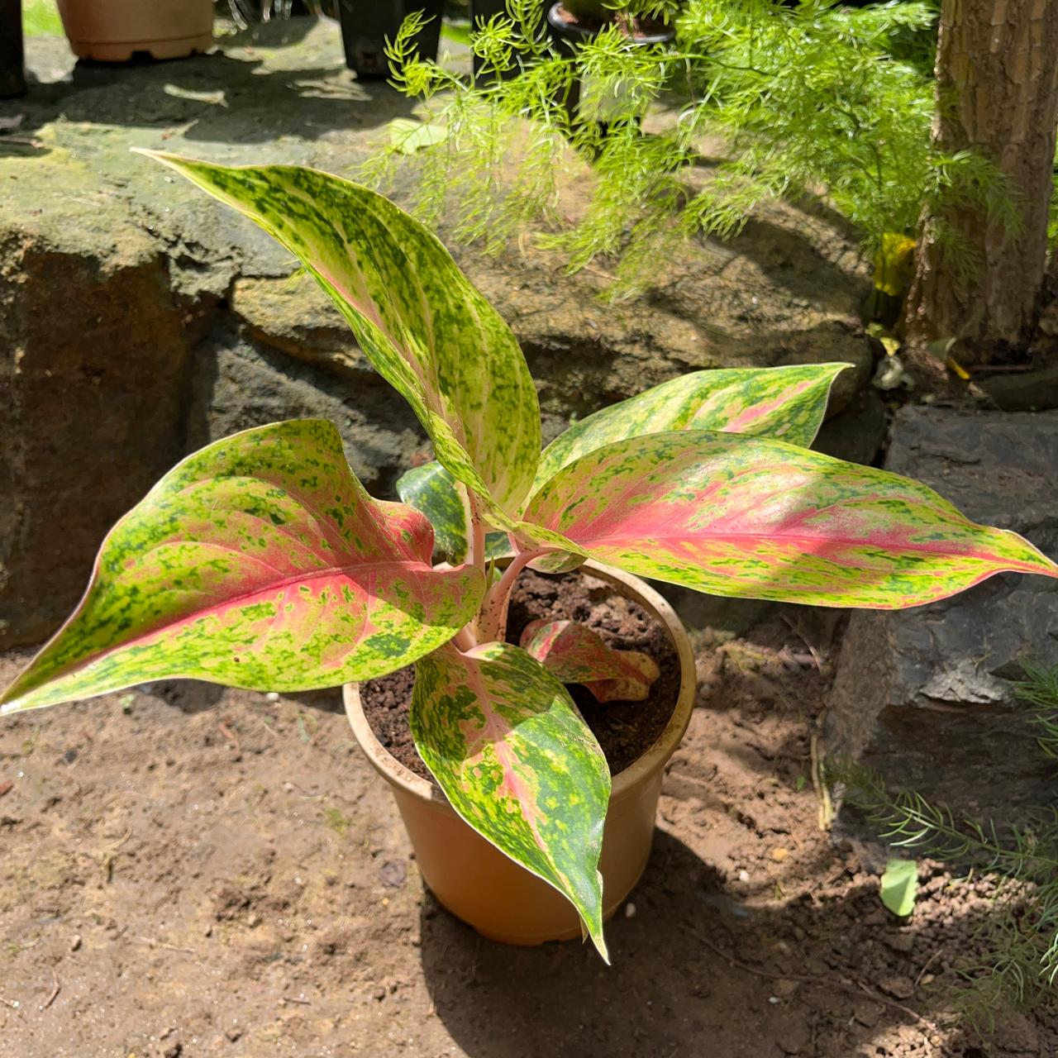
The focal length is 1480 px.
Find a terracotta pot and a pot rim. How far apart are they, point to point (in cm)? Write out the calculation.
Terracotta pot: pixel (499, 876), depth ≈ 66.7 cm
Pot rim: pixel (627, 773), depth ≈ 62.1 cm
Difference across the image ≈ 7.7 cm
Depth difference = 66.7 − 62.1 = 4.6 cm
Straight-line distance = √(difference across the image² + depth difference²) = √(7.7² + 4.6²) = 9.0 cm
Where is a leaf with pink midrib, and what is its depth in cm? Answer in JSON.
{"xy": [403, 313], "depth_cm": 53.8}
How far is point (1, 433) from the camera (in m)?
0.826
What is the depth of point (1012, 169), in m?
0.745
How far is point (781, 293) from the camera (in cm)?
85.5
